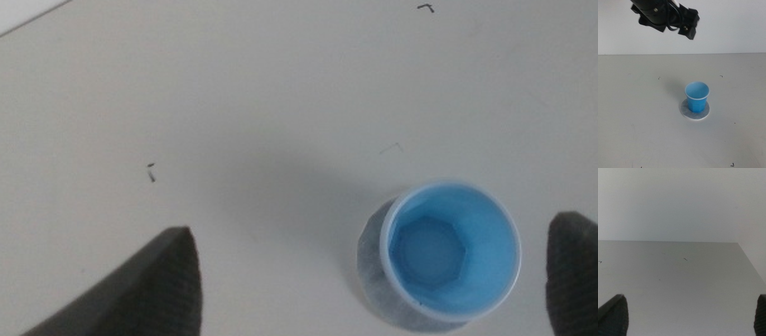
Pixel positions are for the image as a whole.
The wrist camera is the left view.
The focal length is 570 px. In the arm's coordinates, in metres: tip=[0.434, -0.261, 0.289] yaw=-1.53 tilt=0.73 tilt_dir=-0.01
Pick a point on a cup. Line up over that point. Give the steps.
Cup: pixel (451, 254)
Where the gripper would land: (360, 304)
Gap right in the picture: about 0.057 m
Gap up in the picture: about 0.027 m
Picture right, in the arm's axes = (cos(yaw), sin(yaw)) = (cos(-1.53), sin(-1.53)) = (0.041, -0.999)
Picture up, in the arm's axes = (-sin(yaw), cos(yaw)) = (0.999, 0.041)
Move = gap right * picture right + gap up * picture up = 0.057 * (0.041, -0.999) + 0.027 * (0.999, 0.041) = (0.029, -0.056) m
Goal = tip + move = (0.434, -0.261) + (0.029, -0.056) = (0.463, -0.317) m
Distance to move = sqrt(0.029^2 + (-0.056)^2) = 0.063 m
Lined up already (within 0.02 m)? 0.063 >= 0.02, so no
